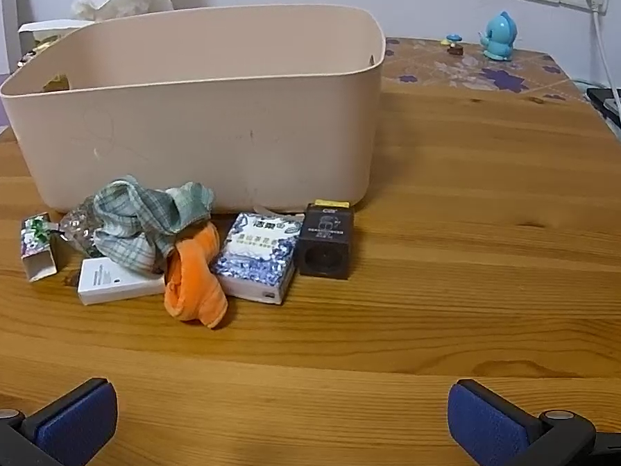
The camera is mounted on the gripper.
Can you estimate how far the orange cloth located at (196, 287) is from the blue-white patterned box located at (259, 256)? 5.0 cm
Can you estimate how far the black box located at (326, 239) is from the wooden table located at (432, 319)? 8.6 cm
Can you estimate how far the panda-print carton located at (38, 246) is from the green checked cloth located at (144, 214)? 11.3 cm
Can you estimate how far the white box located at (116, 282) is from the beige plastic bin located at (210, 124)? 12.4 cm
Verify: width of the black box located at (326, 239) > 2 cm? yes
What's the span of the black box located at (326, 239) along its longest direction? 5.4 cm
